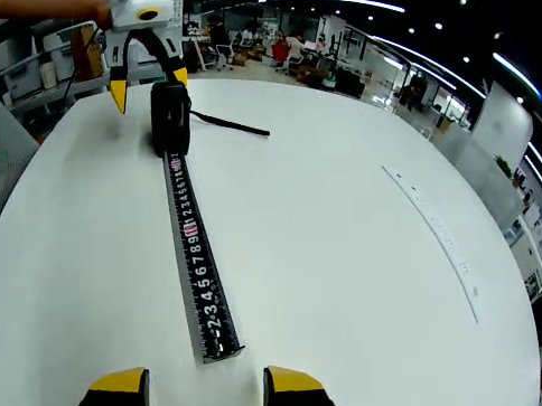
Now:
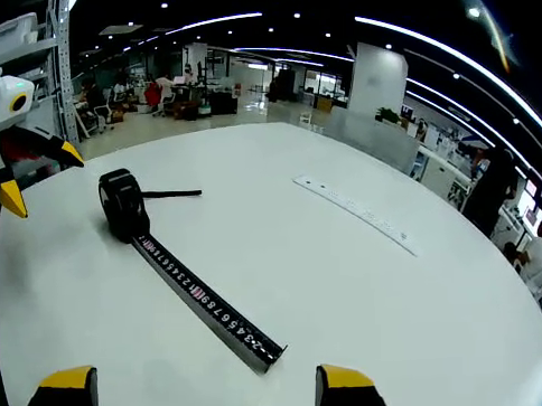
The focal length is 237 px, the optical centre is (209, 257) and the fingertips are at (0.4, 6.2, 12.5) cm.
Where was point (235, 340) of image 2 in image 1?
[192, 305]
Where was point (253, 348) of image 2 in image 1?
[207, 325]
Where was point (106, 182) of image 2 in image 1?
[159, 89]
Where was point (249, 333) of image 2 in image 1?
[214, 304]
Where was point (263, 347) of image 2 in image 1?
[220, 330]
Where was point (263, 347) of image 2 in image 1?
[219, 330]
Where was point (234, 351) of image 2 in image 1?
[187, 317]
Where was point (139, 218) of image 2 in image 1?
[179, 133]
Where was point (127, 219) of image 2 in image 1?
[167, 131]
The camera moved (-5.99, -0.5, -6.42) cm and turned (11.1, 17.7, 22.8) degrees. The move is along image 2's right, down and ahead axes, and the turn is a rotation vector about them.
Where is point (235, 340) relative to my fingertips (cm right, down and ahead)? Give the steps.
Match in image 1: (192, 305)
Lens distortion: small
With the camera's turn undone = (192, 305) rotated by (-11.1, -17.7, -22.8) degrees = (146, 378)
Parallax in x = 146 - 235 = -89 px
Pixels from centre = 146 - 209 = -63 px
Depth = (focal length · move right - pixels from centre · move ahead) / parallax = (237 · (-5.99) - (-63) · (-6.42)) / (-89) = (-1419.63 - 404.46) / (-89) = -1824.09 / (-89) = 20.5 cm
Right of the camera ≈ 2.4 cm
Down from the camera ≈ 7.5 cm
From the fingertips = (right, down, depth) - fingertips = (2.4, 7.5, 20.5) - (0.4, 6.2, 12.5) = (2.0, 1.3, 8.0) cm
Would the fingertips close on that exact spot? no
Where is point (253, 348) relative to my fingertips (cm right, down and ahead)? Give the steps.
Match in image 1: (207, 325)
Lens distortion: small
With the camera's turn undone = (207, 325) rotated by (-11.1, -17.7, -22.8) degrees = (170, 391)
Parallax in x = 170 - 253 = -83 px
Pixels from centre = 170 - 209 = -39 px
Depth = (focal length · move right - pixels from centre · move ahead) / parallax = (237 · (-5.99) - (-39) · (-6.42)) / (-83) = (-1419.63 - 250.38) / (-83) = -1670.01 / (-83) = 20.1 cm
Right of the camera ≈ 4.0 cm
Down from the camera ≈ 8.3 cm
From the fingertips = (right, down, depth) - fingertips = (4.0, 8.3, 20.1) - (0.4, 6.2, 12.5) = (3.6, 2.1, 7.6) cm
Would the fingertips close on that exact spot? no
